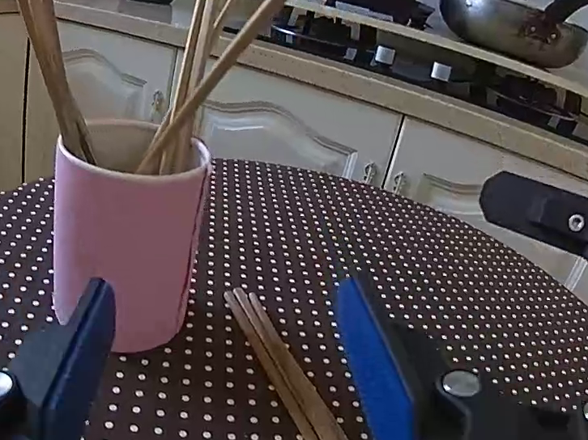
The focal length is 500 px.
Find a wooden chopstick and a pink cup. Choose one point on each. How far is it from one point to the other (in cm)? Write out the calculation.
Wooden chopstick: pixel (185, 111), depth ≈ 26.2 cm
Pink cup: pixel (122, 227), depth ≈ 22.4 cm
Offset in the image plane ≈ 6.3 cm
Depth offset = 26.2 - 22.4 = 3.8 cm
Total distance = √(offset in the image plane² + depth offset²) = √(6.3² + 3.8²) = 7.4 cm
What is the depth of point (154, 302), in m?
0.25
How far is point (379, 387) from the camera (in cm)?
8.3
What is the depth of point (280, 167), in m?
0.54
